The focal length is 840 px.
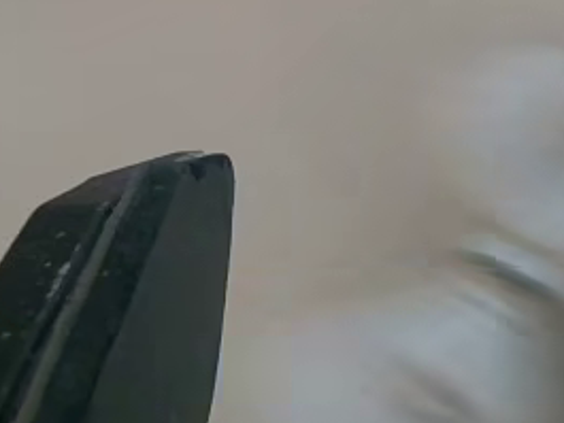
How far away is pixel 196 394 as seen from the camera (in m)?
0.085

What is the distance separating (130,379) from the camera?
69 mm

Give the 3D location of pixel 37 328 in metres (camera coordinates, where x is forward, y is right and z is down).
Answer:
(0.066, -0.017, 0.008)

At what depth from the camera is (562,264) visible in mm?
223

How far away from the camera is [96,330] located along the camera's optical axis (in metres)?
0.067

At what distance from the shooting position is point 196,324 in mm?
85

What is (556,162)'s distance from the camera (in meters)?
0.247

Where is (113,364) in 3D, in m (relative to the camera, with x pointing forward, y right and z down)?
(0.066, -0.012, 0.011)

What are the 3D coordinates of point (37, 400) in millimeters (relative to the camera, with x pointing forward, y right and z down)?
(61, -16, 12)

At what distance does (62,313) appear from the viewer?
0.220 feet

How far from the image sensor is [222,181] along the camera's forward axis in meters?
0.094

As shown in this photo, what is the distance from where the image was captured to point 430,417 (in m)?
0.201
